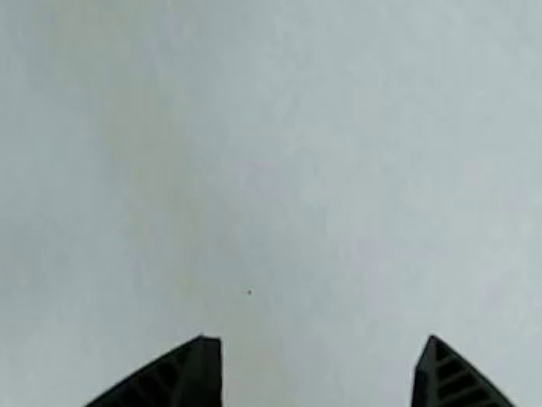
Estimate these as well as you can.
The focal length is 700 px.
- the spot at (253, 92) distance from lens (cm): 25.3
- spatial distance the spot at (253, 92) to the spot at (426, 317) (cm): 10.0
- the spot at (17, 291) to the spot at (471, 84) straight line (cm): 18.1
